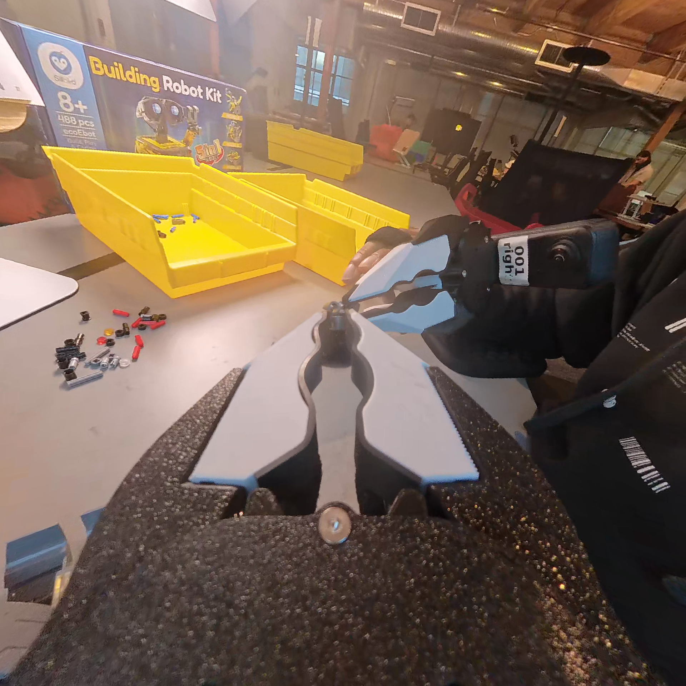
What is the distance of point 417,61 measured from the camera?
176.43 inches

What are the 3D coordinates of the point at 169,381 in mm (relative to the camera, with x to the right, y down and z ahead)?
(-160, 35, 266)

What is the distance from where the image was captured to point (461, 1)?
4215 mm

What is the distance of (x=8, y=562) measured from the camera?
14.1 cm

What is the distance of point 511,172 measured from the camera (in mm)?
1283

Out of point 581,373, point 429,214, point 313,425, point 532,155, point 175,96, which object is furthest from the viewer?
point 532,155

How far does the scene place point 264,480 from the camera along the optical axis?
0.064 metres

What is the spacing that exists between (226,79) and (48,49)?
272mm

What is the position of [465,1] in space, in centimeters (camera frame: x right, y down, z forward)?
(179.1, -501.1, 422.5)

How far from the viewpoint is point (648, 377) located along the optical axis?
0.728ft

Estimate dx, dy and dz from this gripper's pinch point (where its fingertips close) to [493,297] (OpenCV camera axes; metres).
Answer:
(0.189, -0.042, 0.209)

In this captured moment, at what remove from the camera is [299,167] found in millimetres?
952

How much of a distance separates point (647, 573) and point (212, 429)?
26.6 cm

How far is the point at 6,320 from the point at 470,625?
0.414 m

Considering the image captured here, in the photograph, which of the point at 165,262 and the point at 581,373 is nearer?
the point at 165,262

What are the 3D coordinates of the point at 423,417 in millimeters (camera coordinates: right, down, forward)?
(22, 20, 79)

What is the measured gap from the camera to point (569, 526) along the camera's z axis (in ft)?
0.184

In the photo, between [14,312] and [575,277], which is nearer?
[575,277]

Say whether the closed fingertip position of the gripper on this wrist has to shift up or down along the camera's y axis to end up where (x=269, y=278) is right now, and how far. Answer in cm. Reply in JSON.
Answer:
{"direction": "up", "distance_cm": 8.8}

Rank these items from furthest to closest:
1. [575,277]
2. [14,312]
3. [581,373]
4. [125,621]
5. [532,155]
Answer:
[532,155] → [581,373] → [14,312] → [575,277] → [125,621]

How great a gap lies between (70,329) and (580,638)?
39.4cm

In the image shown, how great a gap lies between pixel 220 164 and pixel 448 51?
19.496ft

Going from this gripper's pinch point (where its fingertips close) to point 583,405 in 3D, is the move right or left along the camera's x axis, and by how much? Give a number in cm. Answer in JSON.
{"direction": "right", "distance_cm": 21.4}

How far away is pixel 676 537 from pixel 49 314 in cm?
53.2

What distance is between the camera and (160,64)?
463mm

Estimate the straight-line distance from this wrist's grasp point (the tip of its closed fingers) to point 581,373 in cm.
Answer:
47.2

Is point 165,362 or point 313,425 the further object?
point 165,362
